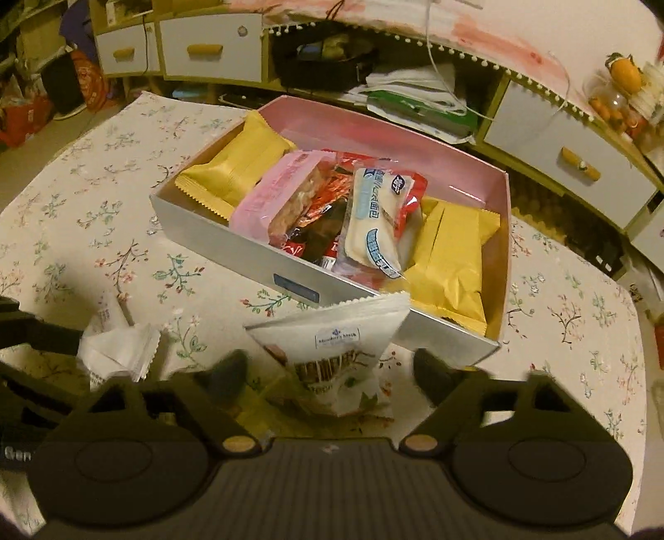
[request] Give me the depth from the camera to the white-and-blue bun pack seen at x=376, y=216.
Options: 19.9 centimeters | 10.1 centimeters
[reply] 19.9 centimeters
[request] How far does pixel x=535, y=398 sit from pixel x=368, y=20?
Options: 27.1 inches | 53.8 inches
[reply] 27.1 inches
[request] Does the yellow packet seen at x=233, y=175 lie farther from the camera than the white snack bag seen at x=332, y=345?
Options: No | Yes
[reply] Yes
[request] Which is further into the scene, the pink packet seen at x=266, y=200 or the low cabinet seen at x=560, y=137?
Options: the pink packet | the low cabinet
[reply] the low cabinet
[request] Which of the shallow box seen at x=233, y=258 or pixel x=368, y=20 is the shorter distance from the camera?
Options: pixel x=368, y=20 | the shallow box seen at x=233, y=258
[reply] the shallow box seen at x=233, y=258
